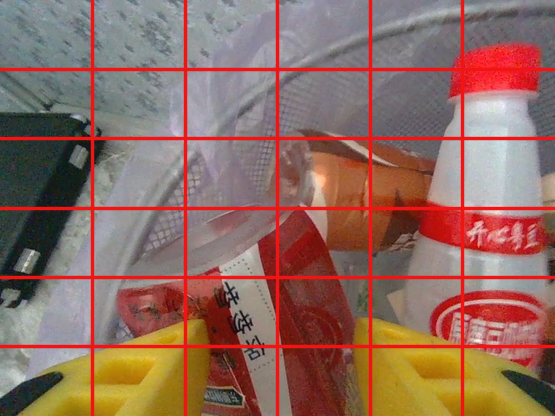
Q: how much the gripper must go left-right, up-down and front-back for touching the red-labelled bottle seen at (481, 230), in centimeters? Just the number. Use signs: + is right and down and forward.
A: [7.5, -1.1, 4.1]
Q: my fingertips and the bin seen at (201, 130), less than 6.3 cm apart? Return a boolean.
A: false
